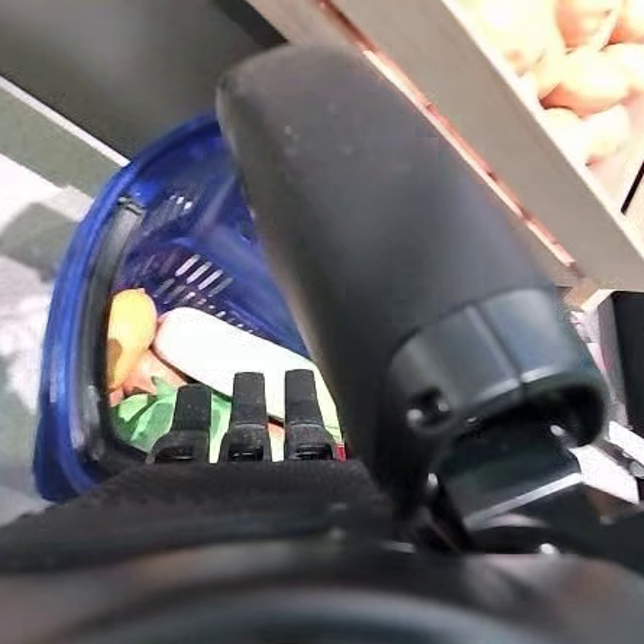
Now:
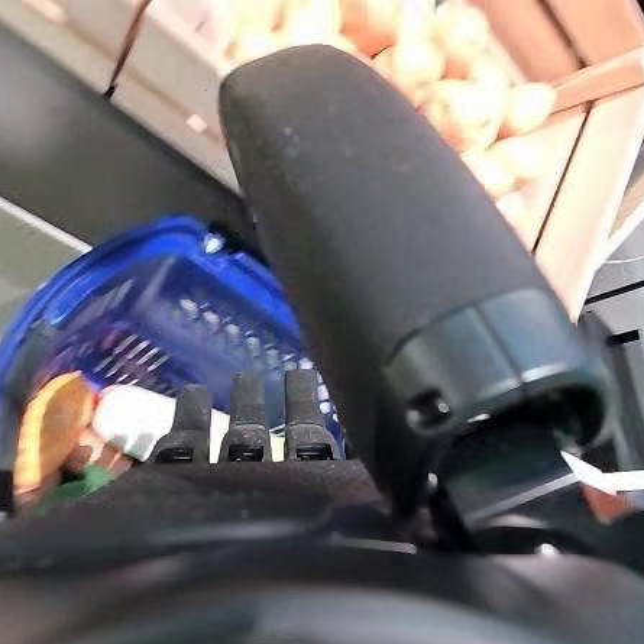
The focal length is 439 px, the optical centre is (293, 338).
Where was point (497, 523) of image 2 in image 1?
on the gripper
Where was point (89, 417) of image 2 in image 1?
[151, 339]
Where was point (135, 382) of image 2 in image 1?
[198, 306]
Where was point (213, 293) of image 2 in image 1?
hidden
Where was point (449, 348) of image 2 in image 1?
on the gripper
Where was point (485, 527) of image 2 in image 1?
on the gripper
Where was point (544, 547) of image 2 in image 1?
on the gripper
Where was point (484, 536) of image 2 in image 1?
on the gripper
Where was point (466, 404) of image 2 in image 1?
on the gripper
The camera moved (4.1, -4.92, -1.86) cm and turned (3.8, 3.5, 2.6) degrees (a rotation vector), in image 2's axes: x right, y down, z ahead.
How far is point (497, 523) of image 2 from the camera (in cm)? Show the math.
Same point in image 1: it moves with the camera, so can't triangulate
Depth by eye ≈ 5.3 cm
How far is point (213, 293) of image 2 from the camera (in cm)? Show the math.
Same point in image 1: hidden, so can't triangulate
Depth by eye ≈ 41.0 cm
